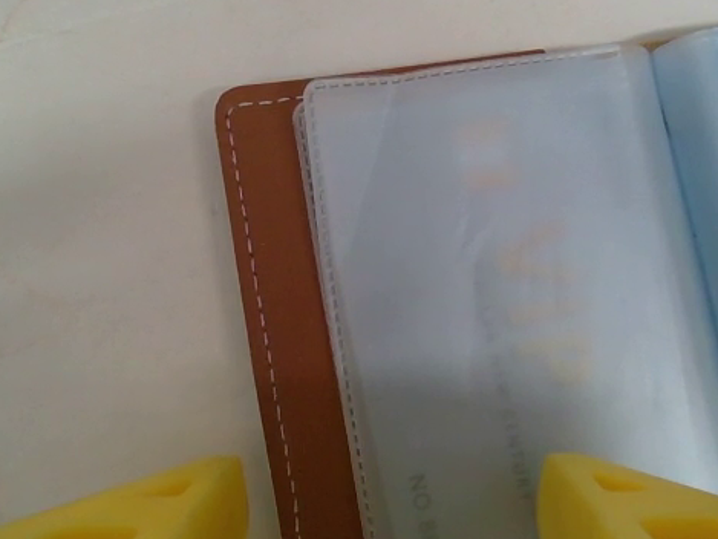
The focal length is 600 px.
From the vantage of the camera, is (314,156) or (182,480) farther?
(314,156)

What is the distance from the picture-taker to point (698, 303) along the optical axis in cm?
10.2

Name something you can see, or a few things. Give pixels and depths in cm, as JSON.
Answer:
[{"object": "frosted sleeve", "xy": [504, 323], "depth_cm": 10.1}]

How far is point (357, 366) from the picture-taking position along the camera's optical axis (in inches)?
3.99

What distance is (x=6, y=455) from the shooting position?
0.10 metres

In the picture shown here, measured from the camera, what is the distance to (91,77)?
0.11 meters

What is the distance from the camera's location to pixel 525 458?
0.322 ft

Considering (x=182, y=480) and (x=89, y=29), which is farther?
(x=89, y=29)

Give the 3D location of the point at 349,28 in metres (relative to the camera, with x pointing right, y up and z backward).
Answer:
(-0.002, 0.044, -0.110)

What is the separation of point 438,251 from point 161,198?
0.05m

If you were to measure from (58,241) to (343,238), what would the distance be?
0.161ft

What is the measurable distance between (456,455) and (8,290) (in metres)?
0.08

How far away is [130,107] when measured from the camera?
0.11 metres

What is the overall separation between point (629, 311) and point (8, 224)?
108 millimetres

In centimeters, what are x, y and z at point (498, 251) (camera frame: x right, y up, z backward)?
(2.4, 0.3, -10.2)

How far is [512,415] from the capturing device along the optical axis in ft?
0.33

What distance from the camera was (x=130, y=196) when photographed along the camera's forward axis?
106 mm
